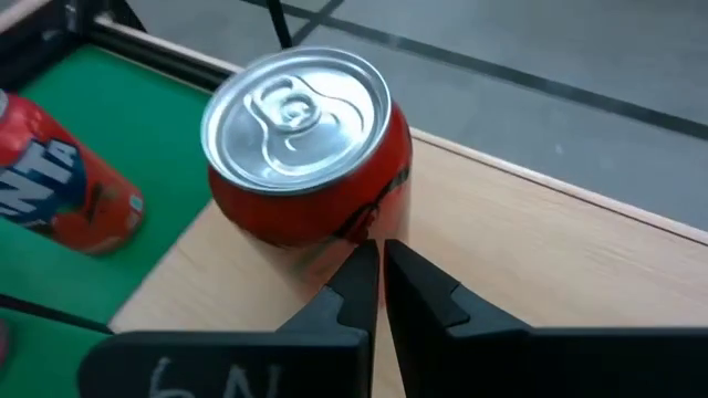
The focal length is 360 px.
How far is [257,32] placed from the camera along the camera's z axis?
175.2 cm

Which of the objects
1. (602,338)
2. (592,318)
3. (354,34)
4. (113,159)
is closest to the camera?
(602,338)

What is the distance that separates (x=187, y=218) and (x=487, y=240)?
0.736 ft

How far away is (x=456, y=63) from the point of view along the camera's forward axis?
149.0 centimetres

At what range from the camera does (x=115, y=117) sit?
1.173 feet

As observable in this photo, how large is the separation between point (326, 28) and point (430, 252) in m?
1.740

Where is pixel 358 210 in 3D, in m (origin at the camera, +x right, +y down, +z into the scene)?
(0.002, 0.004, 0.102)

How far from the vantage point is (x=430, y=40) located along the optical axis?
1582mm

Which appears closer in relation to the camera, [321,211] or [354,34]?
[321,211]

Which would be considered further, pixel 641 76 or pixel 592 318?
pixel 641 76

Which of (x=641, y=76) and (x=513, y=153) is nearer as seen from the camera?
(x=513, y=153)

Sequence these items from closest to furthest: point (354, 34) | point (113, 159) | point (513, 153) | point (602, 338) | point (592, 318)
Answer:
point (602, 338), point (592, 318), point (113, 159), point (513, 153), point (354, 34)

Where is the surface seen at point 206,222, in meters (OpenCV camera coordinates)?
(-0.093, 0.017, 0.231)

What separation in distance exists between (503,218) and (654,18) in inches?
75.14

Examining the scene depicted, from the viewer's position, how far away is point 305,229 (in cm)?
10.1

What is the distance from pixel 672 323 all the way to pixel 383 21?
1761 mm

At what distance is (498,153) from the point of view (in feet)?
4.064

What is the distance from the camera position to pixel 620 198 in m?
1.103

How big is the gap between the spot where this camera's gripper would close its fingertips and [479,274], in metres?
0.107

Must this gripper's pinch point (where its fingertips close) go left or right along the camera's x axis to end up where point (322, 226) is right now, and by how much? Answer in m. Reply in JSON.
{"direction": "left", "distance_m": 0.019}

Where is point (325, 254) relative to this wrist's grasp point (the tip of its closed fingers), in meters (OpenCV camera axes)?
(-0.019, 0.000, 0.004)

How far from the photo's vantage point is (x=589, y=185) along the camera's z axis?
114.0 centimetres

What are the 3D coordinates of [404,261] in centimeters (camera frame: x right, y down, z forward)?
(1.3, 1.5, 8.6)

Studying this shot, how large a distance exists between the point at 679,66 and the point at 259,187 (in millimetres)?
1848

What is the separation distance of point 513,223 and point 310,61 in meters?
0.153

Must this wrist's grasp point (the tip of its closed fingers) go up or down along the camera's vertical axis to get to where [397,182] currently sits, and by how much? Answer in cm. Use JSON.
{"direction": "up", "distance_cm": 2.3}

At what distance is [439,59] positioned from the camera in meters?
1.517
